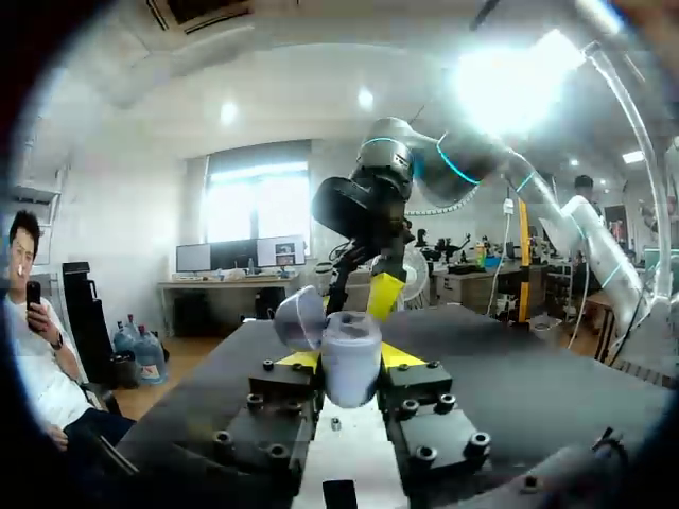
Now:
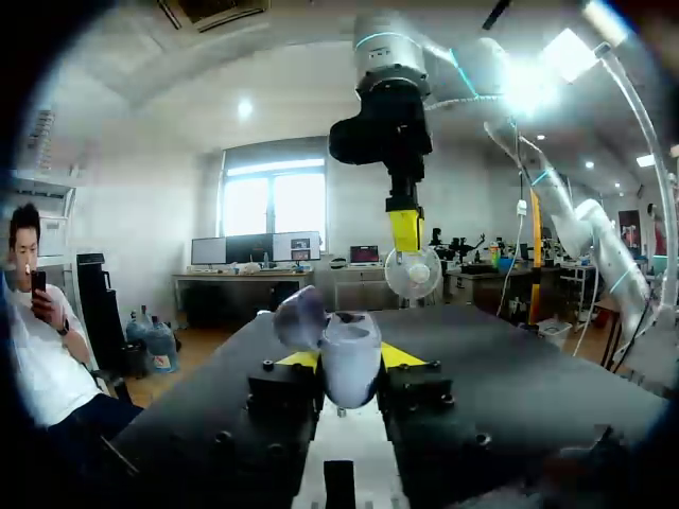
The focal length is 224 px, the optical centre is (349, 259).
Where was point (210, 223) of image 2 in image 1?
[194, 229]
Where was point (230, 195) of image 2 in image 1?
[214, 201]
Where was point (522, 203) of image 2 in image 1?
[509, 201]
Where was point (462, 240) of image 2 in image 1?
[447, 240]
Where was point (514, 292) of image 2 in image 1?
[501, 290]
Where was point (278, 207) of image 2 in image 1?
[262, 212]
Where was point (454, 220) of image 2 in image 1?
[439, 220]
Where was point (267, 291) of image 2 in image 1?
[253, 297]
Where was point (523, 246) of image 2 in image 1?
[509, 245]
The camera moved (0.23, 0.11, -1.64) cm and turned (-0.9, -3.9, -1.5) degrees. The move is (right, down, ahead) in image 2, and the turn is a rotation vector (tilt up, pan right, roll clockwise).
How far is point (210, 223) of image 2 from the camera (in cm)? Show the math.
In image 1: (194, 229)
Lens distortion: too large to triangulate
Depth by eye ≈ 283.2 cm
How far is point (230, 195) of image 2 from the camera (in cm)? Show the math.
In image 1: (214, 201)
Lens distortion: too large to triangulate
Depth by eye ≈ 295.1 cm
